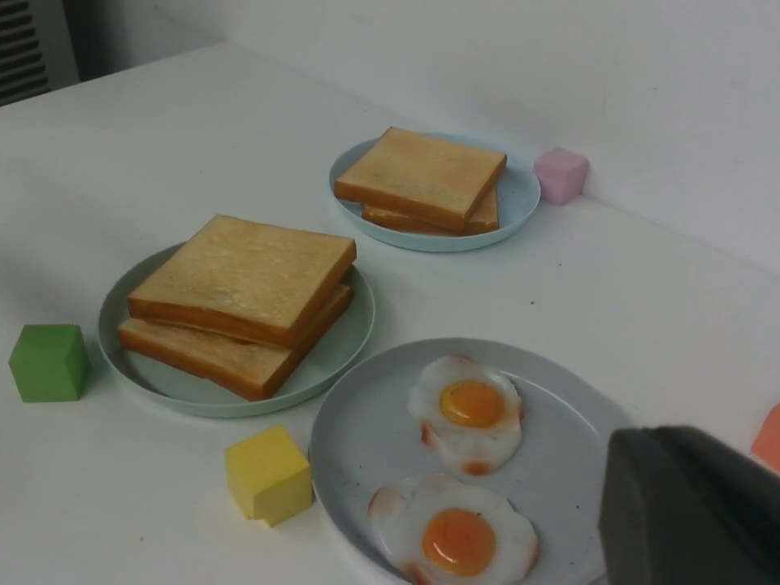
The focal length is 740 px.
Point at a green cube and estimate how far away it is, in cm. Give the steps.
Pixel: (49, 361)
Edges: (8, 363), (90, 363)
Apparent span = 90 − 8 = 82 px
Physical span ≈ 4.9 cm
Depth = focal length × physical span / apparent span = 740 × 4.9 / 82 = 44.2 cm
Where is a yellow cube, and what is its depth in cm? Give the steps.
Pixel: (269, 474)
Edges: (249, 438), (289, 517)
Apparent span = √((289 − 249)² + (517 − 438)²) = 89 px
Physical span ≈ 4.7 cm
Depth = focal length × physical span / apparent span = 740 × 4.7 / 89 = 39.1 cm
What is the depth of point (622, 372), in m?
0.494
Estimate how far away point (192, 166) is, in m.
0.693
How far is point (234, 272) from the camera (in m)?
0.497
